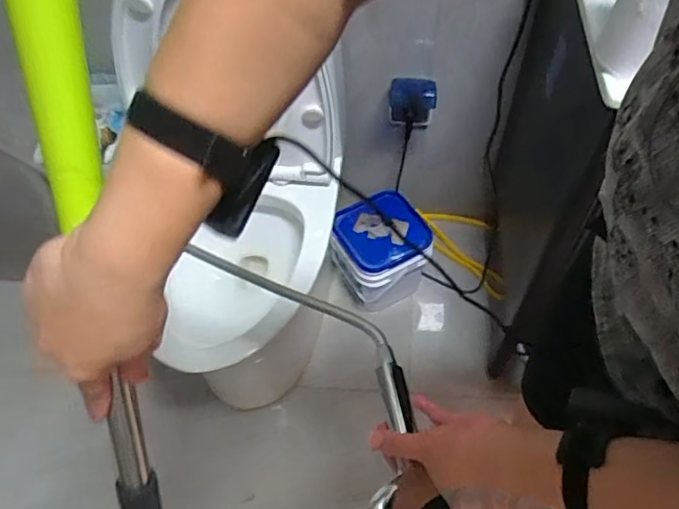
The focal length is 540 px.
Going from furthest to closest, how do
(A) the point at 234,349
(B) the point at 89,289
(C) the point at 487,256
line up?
(C) the point at 487,256
(A) the point at 234,349
(B) the point at 89,289

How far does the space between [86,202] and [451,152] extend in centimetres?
128.5

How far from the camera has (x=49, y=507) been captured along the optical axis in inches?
50.39

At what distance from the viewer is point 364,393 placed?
1365mm

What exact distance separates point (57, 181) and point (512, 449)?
0.395m

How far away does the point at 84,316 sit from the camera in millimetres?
332

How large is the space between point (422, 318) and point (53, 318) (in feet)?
4.293

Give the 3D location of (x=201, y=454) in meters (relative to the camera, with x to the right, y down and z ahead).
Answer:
(-0.311, 0.454, 1.236)

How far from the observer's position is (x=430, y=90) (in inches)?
47.81

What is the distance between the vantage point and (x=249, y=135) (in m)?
0.321

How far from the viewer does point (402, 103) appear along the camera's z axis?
1233 mm

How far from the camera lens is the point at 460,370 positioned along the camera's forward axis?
1.383m

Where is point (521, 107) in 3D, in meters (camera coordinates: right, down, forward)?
(0.392, -0.316, 1.167)

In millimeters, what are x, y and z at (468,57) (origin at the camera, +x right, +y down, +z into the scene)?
(309, -468, 1310)

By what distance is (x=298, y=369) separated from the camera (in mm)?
1366

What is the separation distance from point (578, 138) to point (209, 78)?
1.102m

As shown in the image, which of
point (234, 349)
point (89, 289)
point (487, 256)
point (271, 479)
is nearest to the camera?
point (89, 289)

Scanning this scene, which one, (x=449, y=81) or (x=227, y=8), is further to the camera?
(x=449, y=81)

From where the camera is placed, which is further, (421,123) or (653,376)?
(421,123)

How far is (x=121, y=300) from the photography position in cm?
32.8

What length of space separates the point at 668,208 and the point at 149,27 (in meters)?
1.005

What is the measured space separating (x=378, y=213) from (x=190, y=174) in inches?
44.03
